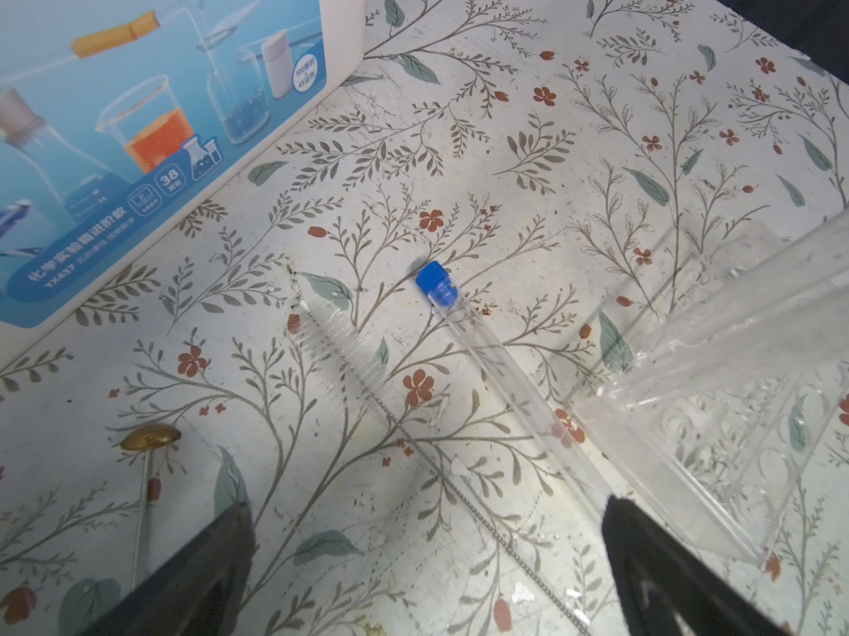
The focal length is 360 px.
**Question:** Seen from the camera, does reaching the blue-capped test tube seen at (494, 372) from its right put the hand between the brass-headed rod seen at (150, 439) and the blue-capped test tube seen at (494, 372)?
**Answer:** no

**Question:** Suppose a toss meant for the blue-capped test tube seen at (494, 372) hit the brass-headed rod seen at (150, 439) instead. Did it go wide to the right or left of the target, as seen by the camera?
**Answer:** left

